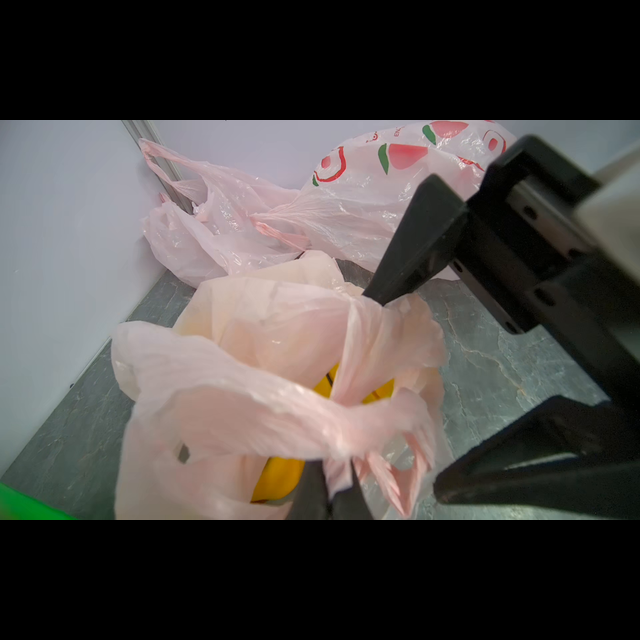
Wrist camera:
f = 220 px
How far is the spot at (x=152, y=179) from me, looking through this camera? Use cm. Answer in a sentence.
In this image, the depth of the spot at (x=152, y=179) is roughly 51.0 cm.

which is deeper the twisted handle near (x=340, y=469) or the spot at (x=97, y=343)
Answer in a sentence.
Between the spot at (x=97, y=343) and the twisted handle near (x=340, y=469), the one that lies farther from the camera is the spot at (x=97, y=343).

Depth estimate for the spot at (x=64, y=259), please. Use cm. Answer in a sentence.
The camera is separated from the spot at (x=64, y=259) by 36.7 cm.

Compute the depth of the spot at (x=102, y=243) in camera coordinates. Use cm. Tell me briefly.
The spot at (x=102, y=243) sits 41.7 cm from the camera.

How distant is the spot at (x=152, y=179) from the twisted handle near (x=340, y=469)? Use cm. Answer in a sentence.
The twisted handle near (x=340, y=469) and the spot at (x=152, y=179) are 68.1 cm apart.

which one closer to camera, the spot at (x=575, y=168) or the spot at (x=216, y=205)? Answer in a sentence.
When the spot at (x=575, y=168) and the spot at (x=216, y=205) are compared by distance to the camera, the closer is the spot at (x=575, y=168).

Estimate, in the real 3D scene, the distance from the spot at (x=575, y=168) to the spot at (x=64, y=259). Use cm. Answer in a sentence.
The actual distance between the spot at (x=575, y=168) and the spot at (x=64, y=259) is close to 58.4 cm.

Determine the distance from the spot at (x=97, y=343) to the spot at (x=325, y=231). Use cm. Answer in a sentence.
Between the spot at (x=97, y=343) and the spot at (x=325, y=231), the distance is 44.7 cm.

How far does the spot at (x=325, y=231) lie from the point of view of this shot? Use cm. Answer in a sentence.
The camera is separated from the spot at (x=325, y=231) by 35.5 cm.

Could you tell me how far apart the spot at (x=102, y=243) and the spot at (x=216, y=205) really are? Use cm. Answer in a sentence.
The distance separating the spot at (x=102, y=243) and the spot at (x=216, y=205) is roughly 21.4 cm.

